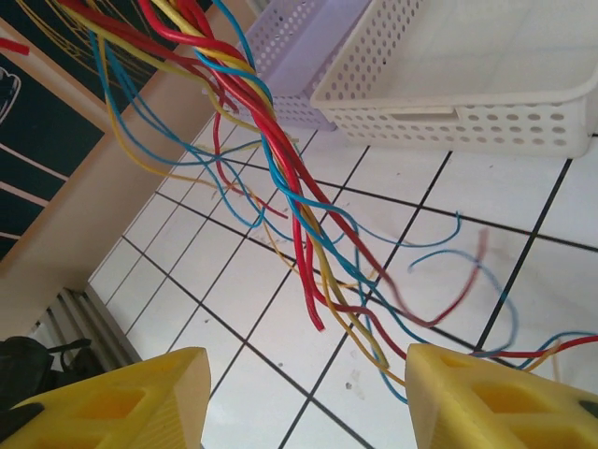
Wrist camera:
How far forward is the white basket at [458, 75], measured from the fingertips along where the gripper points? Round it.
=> approximately 0.37 m
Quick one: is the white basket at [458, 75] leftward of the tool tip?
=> no
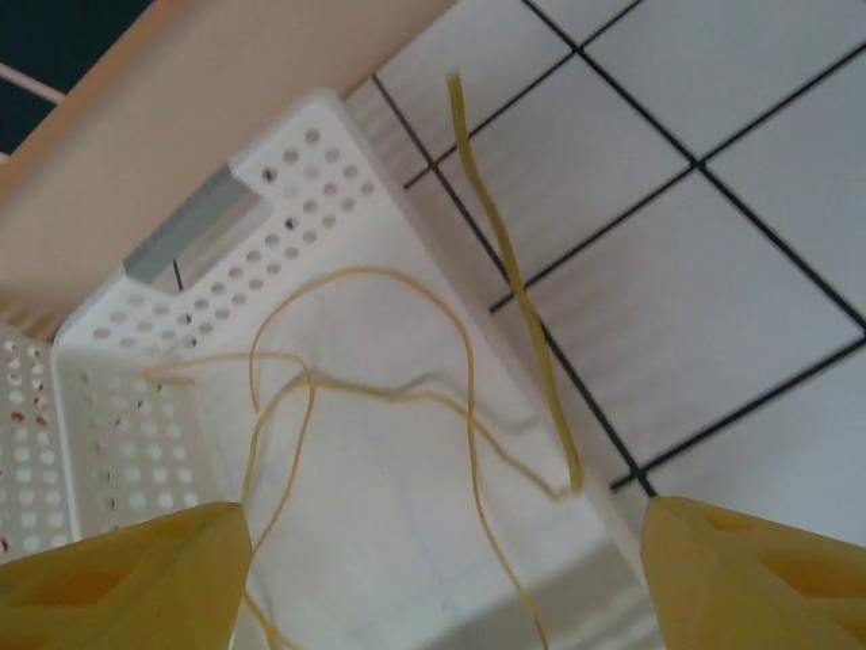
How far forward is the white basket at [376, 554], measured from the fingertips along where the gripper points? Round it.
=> approximately 0.11 m
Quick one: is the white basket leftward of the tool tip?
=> yes
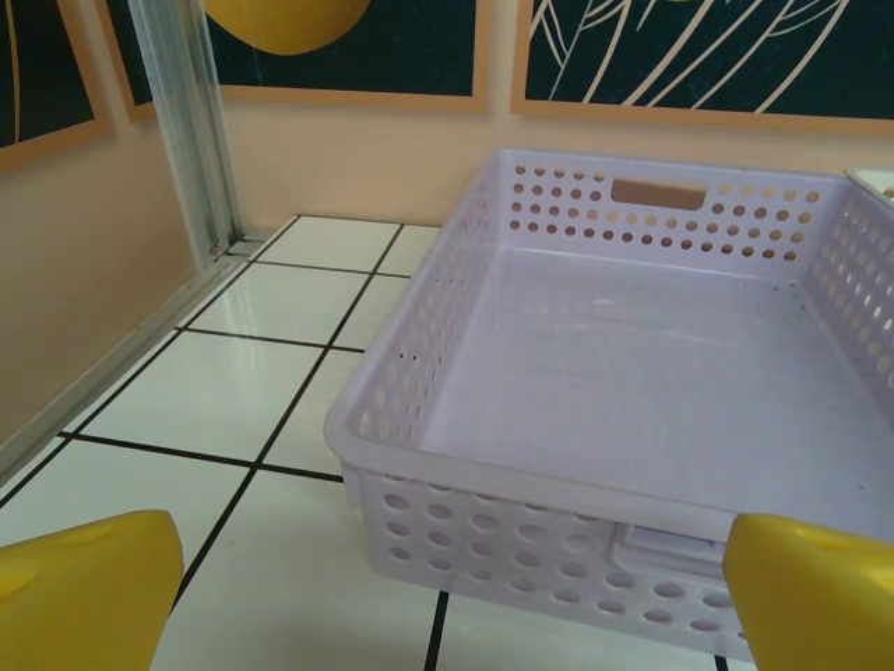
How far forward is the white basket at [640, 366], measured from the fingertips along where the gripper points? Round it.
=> approximately 0.22 m
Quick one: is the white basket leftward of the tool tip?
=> no
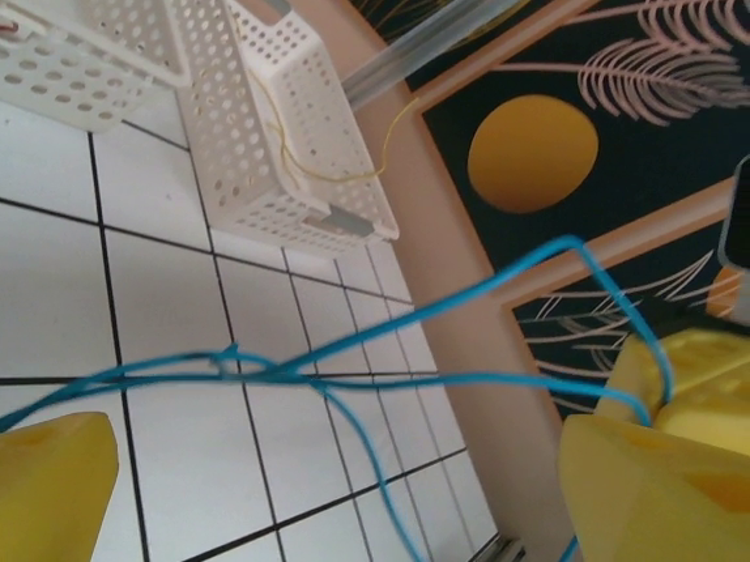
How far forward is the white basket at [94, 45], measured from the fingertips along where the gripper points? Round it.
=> approximately 0.22 m
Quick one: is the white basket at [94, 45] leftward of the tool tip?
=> yes
